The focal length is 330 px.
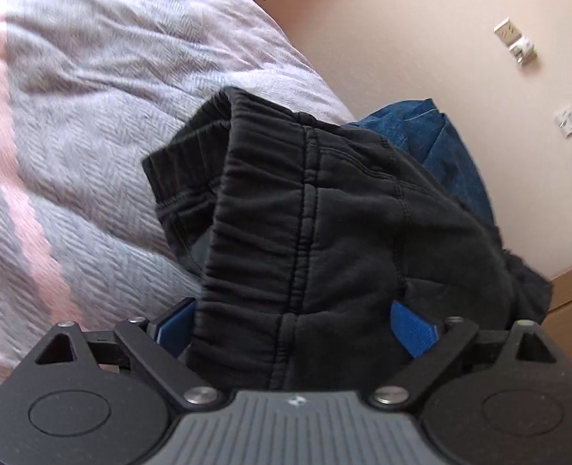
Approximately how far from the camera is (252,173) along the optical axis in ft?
0.477

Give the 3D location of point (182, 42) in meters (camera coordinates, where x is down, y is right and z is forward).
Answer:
(-0.255, -0.143, 0.369)

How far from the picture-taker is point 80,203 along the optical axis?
21.0 centimetres

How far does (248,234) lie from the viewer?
14.1cm

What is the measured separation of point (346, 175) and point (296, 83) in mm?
324

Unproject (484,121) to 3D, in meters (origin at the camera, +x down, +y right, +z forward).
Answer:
(-0.393, 0.706, 0.956)

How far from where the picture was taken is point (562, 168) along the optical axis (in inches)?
32.38

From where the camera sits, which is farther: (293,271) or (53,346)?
(293,271)

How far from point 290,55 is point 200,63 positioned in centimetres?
17.4

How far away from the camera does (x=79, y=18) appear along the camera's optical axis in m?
0.278

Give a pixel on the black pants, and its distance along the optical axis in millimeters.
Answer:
[306,217], 148 millimeters

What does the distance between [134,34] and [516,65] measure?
1154 mm

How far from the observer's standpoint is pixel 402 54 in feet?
3.405

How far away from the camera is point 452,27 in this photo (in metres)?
0.885

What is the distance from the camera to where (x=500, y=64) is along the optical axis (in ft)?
2.765

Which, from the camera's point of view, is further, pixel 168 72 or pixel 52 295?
pixel 168 72

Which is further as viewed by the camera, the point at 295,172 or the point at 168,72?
the point at 168,72

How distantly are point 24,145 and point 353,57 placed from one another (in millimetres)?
1250
